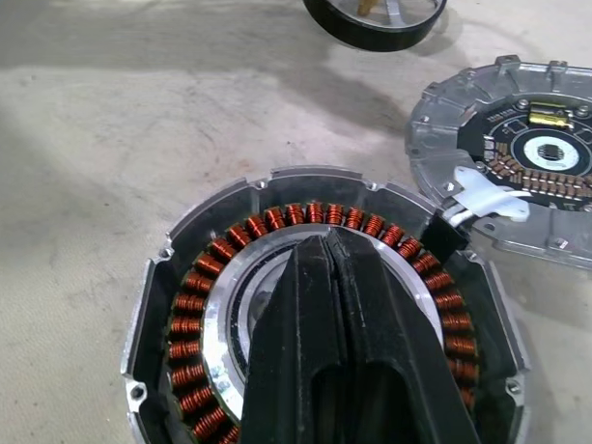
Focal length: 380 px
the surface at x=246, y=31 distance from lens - 8 in
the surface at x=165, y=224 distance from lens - 6 in
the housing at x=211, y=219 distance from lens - 5 in
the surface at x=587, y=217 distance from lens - 4 in
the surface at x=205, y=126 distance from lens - 7 in
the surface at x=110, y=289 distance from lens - 5 in
